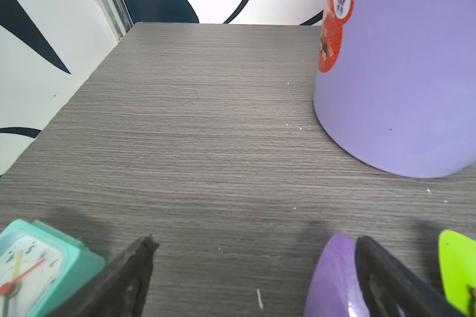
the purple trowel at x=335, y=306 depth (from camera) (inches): 4.2
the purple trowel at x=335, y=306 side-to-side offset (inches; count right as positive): 1.7
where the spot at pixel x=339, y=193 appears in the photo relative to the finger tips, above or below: above
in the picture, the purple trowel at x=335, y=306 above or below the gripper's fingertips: below
